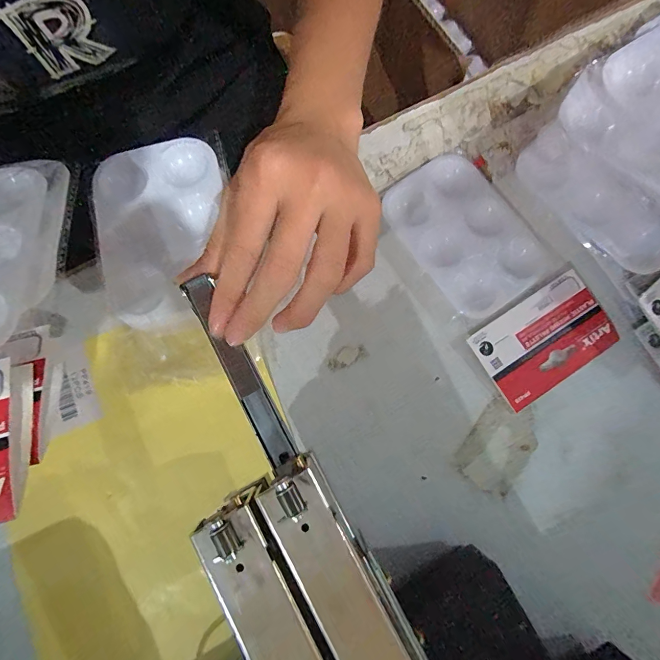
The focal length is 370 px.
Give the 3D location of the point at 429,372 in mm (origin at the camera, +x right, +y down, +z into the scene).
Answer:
(74, 31, 279)

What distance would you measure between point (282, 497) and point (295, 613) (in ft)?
0.150

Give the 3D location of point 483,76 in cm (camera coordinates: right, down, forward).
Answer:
(13.6, -22.5, 33.3)

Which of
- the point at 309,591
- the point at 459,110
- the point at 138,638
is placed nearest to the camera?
the point at 309,591

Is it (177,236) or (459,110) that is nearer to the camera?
(177,236)

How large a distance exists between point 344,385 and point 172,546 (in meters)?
0.160

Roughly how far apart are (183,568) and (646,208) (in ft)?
1.294

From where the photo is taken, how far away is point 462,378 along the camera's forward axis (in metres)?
0.276

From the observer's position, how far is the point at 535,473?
0.266 metres

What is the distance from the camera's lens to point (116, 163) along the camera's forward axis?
26.0 cm

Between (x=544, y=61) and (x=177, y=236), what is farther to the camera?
(x=544, y=61)

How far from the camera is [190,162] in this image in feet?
0.850

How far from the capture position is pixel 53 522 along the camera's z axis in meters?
0.251

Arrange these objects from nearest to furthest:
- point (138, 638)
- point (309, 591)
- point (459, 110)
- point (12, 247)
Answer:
1. point (309, 591)
2. point (12, 247)
3. point (138, 638)
4. point (459, 110)

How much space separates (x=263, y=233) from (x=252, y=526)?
126mm

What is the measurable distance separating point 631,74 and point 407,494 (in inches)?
12.51

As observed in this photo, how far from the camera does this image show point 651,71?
0.243 meters

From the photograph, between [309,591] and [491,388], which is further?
[491,388]

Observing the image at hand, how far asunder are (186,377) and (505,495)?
24.3 cm

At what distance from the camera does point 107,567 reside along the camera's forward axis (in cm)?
24.8

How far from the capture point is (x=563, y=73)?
0.334m

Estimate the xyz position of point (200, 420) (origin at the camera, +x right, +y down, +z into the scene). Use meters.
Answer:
(-0.094, 0.065, 0.271)

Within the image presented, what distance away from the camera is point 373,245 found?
0.189 meters
